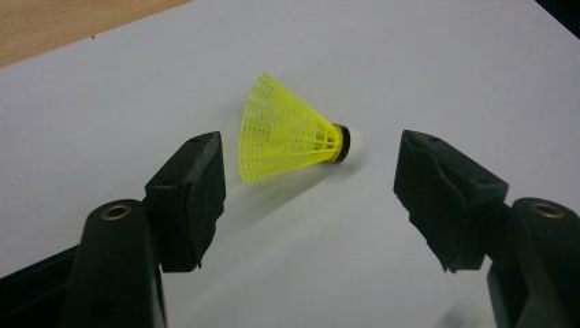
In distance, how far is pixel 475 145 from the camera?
23.7 centimetres

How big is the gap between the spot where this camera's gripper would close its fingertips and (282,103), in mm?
65

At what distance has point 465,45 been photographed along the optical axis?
0.276 metres

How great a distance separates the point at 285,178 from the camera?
203mm

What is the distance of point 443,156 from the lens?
85 mm

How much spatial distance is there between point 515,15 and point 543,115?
0.119m

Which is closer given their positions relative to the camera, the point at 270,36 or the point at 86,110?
the point at 86,110

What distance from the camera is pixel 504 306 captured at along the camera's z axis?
0.210 feet

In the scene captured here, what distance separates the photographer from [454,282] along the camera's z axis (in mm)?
195

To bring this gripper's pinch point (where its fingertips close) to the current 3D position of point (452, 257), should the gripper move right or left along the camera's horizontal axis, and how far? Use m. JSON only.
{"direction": "right", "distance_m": 0.038}

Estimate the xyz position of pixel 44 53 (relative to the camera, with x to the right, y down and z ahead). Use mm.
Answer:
(-173, -78, 208)

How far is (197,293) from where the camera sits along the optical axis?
0.170 metres

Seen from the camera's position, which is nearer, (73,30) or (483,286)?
(483,286)

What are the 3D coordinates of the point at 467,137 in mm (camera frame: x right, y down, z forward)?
(143, -22, 239)

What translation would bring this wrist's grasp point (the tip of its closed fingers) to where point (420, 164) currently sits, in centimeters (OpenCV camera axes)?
(3.5, 0.5, -1.8)

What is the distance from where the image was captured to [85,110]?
0.198 meters

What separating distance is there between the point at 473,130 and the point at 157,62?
25.5cm

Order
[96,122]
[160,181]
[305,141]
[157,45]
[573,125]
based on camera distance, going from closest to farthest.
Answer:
[160,181] < [305,141] < [96,122] < [157,45] < [573,125]

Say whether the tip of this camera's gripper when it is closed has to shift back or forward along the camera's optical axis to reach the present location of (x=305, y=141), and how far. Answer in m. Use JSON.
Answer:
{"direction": "forward", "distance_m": 0.065}

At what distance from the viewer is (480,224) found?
0.073 m

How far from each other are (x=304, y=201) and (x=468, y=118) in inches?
6.29

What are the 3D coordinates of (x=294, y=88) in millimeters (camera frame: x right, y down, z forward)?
(4, -59, 230)

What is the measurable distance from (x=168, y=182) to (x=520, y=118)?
0.969 ft

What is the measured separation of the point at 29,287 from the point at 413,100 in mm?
252

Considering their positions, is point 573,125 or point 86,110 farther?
point 573,125

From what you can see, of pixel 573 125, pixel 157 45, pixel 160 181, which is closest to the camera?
pixel 160 181

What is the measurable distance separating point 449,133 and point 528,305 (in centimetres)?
20.8
